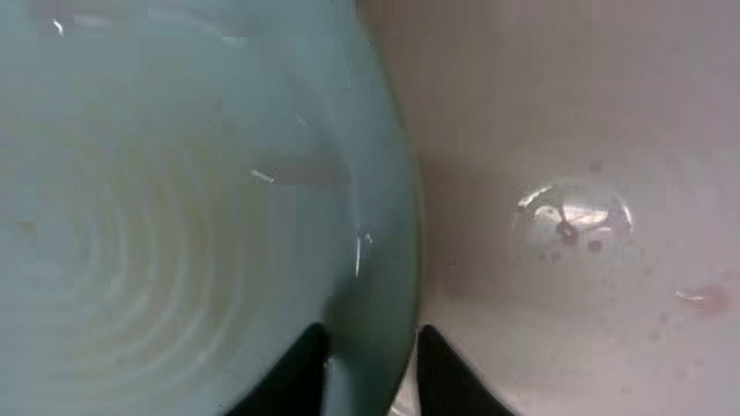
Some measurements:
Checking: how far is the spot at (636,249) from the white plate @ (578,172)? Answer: 2.7 cm
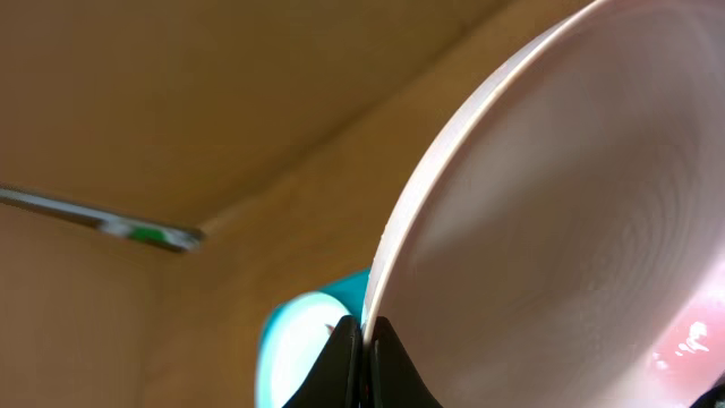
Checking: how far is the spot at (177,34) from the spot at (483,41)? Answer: 37.5 cm
